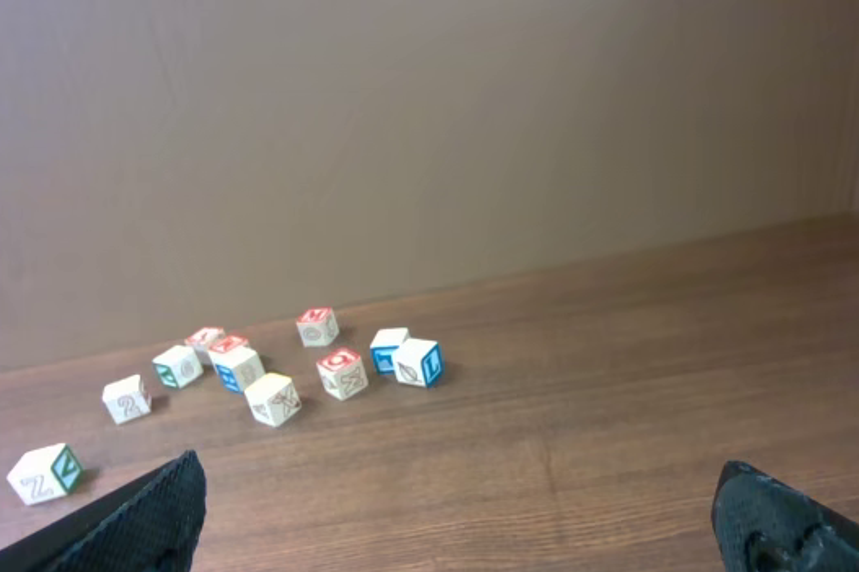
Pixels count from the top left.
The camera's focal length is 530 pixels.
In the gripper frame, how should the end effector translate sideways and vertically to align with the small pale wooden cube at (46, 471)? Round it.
31 centimeters to the left and 22 centimeters down
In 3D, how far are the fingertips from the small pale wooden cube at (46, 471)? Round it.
around 44 centimeters
